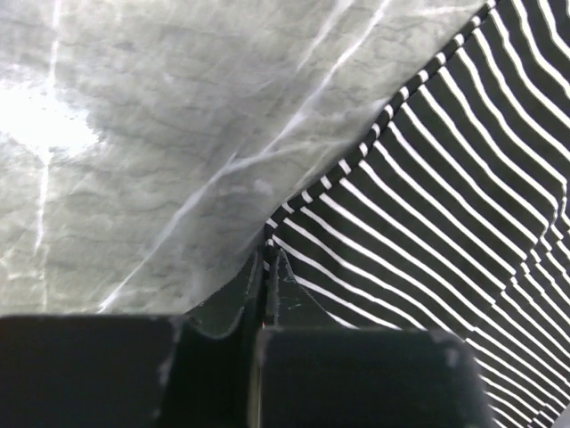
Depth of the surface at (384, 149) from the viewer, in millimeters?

About 147 millimeters.

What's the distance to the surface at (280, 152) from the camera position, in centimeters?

About 13.5 centimeters.

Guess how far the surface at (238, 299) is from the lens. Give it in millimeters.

About 90 millimeters.

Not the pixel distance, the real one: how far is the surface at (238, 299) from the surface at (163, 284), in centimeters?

About 6.6 centimeters.

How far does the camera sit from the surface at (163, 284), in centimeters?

About 14.4 centimeters.

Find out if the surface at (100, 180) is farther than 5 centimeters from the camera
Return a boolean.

True

